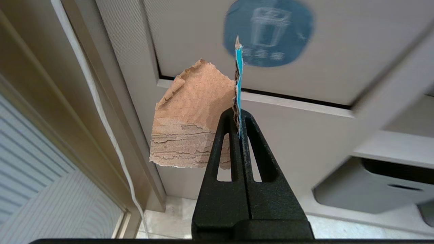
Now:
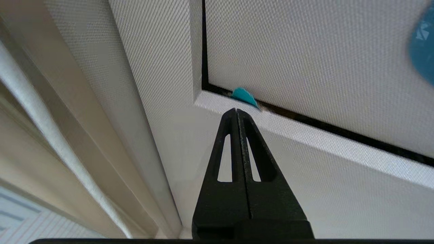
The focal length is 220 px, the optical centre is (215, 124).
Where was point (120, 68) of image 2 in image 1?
[122, 76]
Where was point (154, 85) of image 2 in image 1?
[140, 81]
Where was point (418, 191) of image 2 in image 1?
[266, 109]
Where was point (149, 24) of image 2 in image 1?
[136, 56]
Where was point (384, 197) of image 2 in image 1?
[257, 117]
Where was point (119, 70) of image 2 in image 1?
[122, 77]
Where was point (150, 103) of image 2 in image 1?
[138, 91]
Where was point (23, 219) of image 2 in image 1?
[70, 176]
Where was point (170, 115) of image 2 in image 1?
[149, 96]
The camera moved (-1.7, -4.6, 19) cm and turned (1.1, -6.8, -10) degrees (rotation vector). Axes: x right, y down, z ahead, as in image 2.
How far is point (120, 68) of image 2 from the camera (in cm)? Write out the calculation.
Same point in image 1: (122, 76)
Lens distortion: small
Corrected for the turn = (122, 76) rotated by (-1.1, 6.8, 10) degrees = (160, 70)
Parallax in x = 160 − 120 = 40 px
Pixels from centre = 160 − 215 = -55 px
Depth = (focal length × move right − pixels from centre × move ahead) / parallax = (220 × (-1.7) − (-55) × 19) / 40 = (-374 − (-1045)) / 40 = 671 / 40 = 16.8 cm
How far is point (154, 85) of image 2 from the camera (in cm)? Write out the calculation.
Same point in image 1: (140, 81)
Lens distortion: small
Corrected for the turn = (140, 81) rotated by (-1.1, 6.8, 10) degrees = (176, 77)
Parallax in x = 176 − 154 = 22 px
Pixels from centre = 176 − 215 = -39 px
Depth = (focal length × move right − pixels from centre × move ahead) / parallax = (220 × (-1.7) − (-39) × 19) / 22 = (-374 − (-741)) / 22 = 367 / 22 = 16.7 cm
